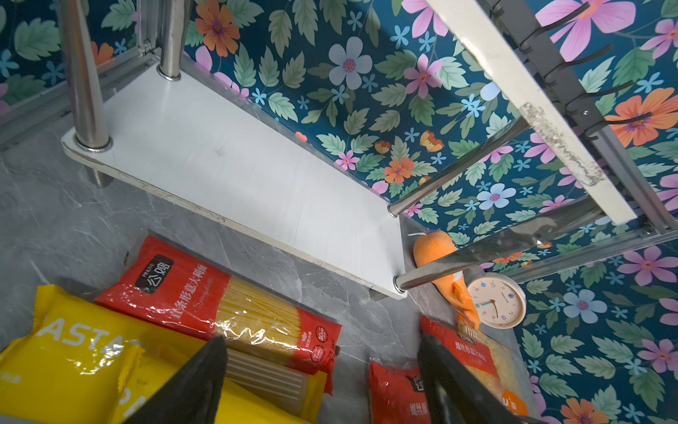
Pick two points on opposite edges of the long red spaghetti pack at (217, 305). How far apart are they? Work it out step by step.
Real span: about 27.0 cm
Edge pixels: (126, 270), (337, 352)
Apparent span = sqrt((337 - 126)^2 + (352 - 270)^2) = 226 px
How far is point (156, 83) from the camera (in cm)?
33.0
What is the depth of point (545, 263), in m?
0.761
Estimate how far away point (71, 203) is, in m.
0.270
